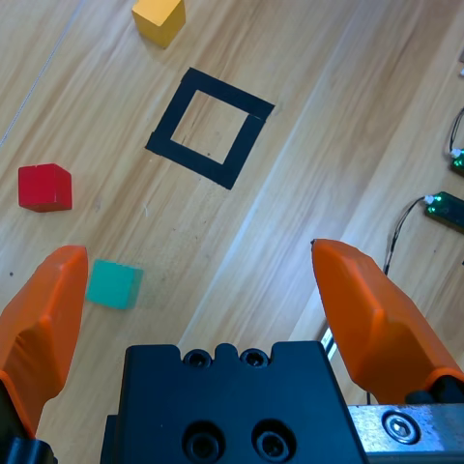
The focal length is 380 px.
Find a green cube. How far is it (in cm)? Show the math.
Position in the image: (111, 284)
Opposite edges: (109, 306), (120, 263)
Apparent size = √((120 − 109)² + (306 − 263)²) = 44 px
True size ≈ 4.1 cm
Depth = focal length × true size ÷ apparent size = 380 × 4.1 ÷ 44 = 35.4 cm
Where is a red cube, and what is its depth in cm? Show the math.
Position in the image: (45, 187)
Opposite edges: (18, 188), (71, 188)
Apparent size = 71 − 18 = 53 px
True size ≈ 5.1 cm
Depth = focal length × true size ÷ apparent size = 380 × 5.1 ÷ 53 = 36.6 cm
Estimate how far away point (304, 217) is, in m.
0.380
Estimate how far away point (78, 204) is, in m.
0.412
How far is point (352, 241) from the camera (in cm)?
37.1
